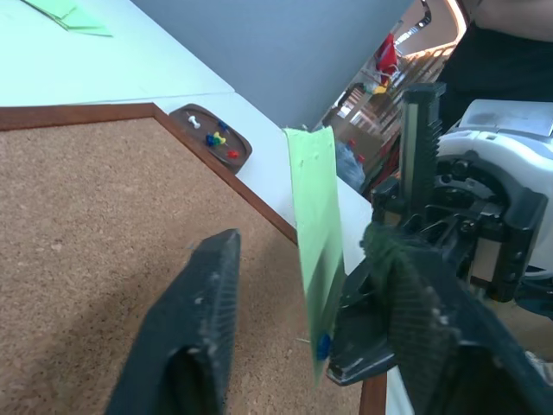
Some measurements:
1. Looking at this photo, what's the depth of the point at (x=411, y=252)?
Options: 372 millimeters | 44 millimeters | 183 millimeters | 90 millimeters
90 millimeters
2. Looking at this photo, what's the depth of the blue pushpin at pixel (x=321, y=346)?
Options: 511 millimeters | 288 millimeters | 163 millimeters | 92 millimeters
92 millimeters
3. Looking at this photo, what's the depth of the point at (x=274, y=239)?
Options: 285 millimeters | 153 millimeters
285 millimeters
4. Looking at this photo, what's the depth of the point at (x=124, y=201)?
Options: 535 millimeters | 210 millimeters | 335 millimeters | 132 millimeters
210 millimeters
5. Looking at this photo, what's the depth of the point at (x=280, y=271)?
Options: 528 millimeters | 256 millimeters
256 millimeters
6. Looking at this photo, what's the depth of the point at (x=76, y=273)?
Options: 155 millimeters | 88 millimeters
155 millimeters
